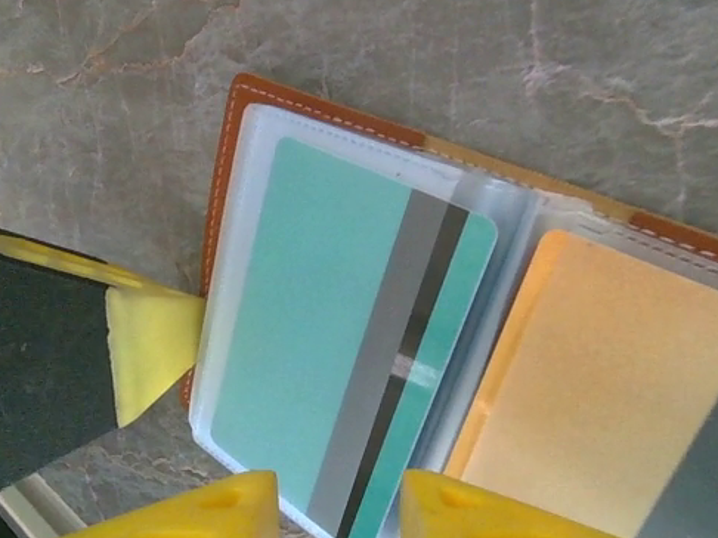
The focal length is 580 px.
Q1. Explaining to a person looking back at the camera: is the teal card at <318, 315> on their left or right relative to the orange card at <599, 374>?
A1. right

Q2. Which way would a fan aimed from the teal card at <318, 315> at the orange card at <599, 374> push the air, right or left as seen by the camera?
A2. right

